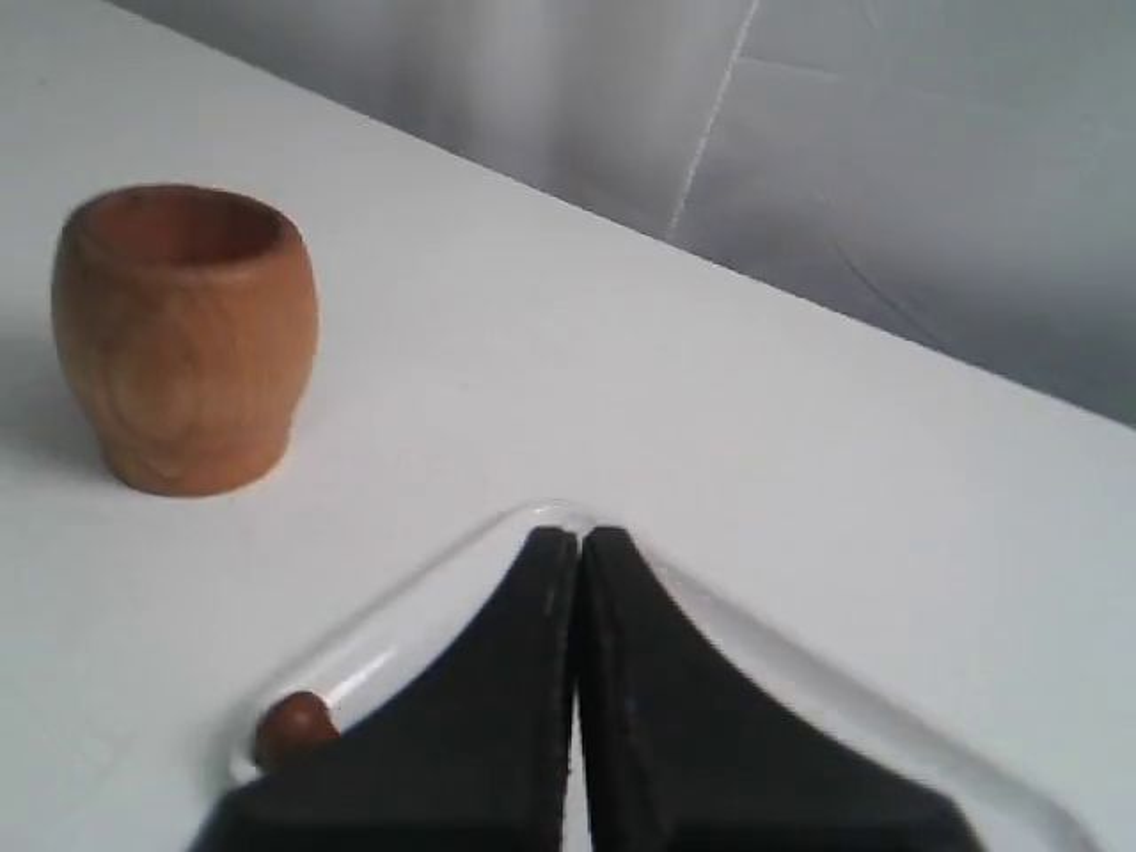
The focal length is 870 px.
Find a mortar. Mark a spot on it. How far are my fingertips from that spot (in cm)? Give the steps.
Where the fingertips would meet: at (577, 635), depth ≈ 12.0 cm
Mortar: at (185, 336), depth ≈ 33.5 cm
Ahead = object depth - fingertip depth = 33.5 - 12.0 = 21.5 cm
Right of the fingertips ≈ -14.6 cm
Down from the fingertips ≈ -5.4 cm
Straight-line distance = sqrt(ahead^2 + right^2 + down^2) = sqrt(21.5^2 + (-14.6)^2 + (-5.4)^2) = 26.5 cm
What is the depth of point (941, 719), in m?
0.370
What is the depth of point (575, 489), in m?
0.449
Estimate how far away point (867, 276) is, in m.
0.771
